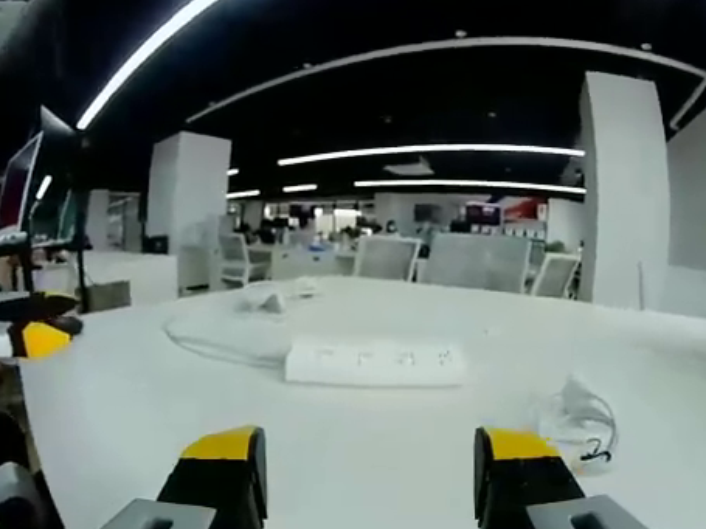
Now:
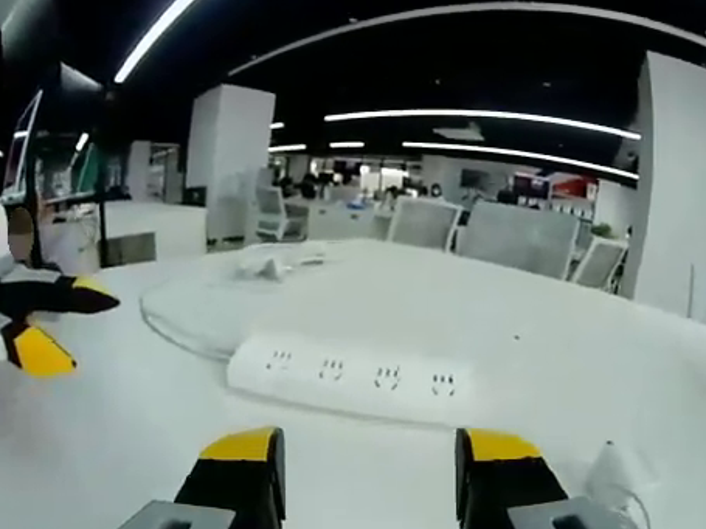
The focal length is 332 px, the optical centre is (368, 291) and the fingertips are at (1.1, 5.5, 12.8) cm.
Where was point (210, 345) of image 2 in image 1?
[253, 356]
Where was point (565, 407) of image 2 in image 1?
[539, 372]
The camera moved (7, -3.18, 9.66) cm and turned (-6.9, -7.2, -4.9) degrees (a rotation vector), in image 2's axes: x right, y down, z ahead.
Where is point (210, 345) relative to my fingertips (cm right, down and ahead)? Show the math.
In image 1: (253, 356)
Lens distortion: too large to triangulate
Depth by eye: about 32.5 cm
Right of the camera: about -17.1 cm
Down from the camera: about 5.8 cm
Offset = (right, down, depth) - fingertips = (-17.1, 5.8, 32.5) - (1.1, 5.5, 12.8) = (-18.2, 0.3, 19.7) cm
Between the fingers? no
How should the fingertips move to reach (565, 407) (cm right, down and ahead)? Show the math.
In image 1: (539, 372)
Lens distortion: too large to triangulate
Depth by eye: about 27.4 cm
Right of the camera: about 19.7 cm
Down from the camera: about 11.6 cm
Offset = (right, down, depth) - fingertips = (19.7, 11.6, 27.4) - (1.1, 5.5, 12.8) = (18.6, 6.1, 14.6) cm
Between the fingers? no
